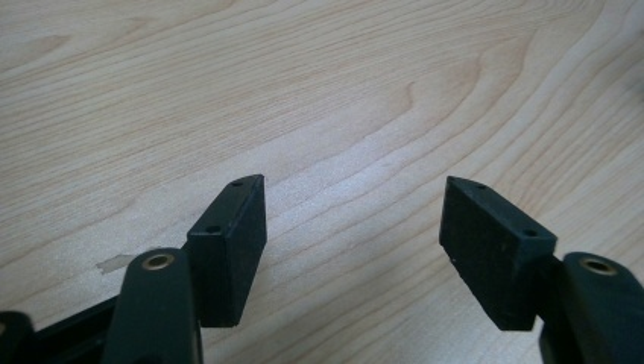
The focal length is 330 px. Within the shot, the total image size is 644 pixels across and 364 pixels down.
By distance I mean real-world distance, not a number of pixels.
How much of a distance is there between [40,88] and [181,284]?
13.0cm

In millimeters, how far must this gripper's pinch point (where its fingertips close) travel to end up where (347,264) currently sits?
22

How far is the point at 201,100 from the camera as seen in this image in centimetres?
14.3

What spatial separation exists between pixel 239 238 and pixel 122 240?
60mm

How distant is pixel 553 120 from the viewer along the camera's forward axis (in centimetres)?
16.8

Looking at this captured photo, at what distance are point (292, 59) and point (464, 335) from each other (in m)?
0.139

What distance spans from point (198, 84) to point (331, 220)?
3.39 inches

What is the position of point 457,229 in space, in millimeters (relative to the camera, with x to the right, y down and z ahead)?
(37, 13, 91)

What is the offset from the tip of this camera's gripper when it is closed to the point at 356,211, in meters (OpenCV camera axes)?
(0.003, 0.004, 0.014)

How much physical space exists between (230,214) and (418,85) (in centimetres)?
12.7

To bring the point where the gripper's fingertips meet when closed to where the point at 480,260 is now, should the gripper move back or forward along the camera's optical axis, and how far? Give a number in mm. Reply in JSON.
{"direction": "back", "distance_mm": 33}

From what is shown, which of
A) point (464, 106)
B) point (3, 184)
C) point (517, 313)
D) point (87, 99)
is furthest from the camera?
point (464, 106)

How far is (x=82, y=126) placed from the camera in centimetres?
12.9

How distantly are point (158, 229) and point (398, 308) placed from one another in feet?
0.286

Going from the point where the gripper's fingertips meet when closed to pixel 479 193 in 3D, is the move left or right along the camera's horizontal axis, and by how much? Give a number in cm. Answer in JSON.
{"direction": "right", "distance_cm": 3.2}

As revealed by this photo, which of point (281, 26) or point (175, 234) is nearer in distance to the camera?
point (175, 234)

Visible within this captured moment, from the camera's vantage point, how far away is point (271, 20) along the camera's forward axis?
174 mm

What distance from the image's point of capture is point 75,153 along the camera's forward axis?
12.3 cm

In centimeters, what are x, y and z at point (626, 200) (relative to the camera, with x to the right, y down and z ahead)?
(13.9, 0.8, 15.0)

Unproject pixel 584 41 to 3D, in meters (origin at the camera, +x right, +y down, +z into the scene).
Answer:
(0.166, -0.089, 0.208)

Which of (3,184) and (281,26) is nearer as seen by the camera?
(3,184)

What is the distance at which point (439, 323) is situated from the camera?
0.366ft

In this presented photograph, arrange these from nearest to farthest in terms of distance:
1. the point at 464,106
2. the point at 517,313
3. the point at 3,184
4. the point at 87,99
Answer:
the point at 517,313
the point at 3,184
the point at 87,99
the point at 464,106

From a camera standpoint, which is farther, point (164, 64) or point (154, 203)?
point (164, 64)

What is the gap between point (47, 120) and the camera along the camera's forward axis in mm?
128

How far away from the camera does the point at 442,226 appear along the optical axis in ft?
0.345

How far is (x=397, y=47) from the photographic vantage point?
0.584 feet
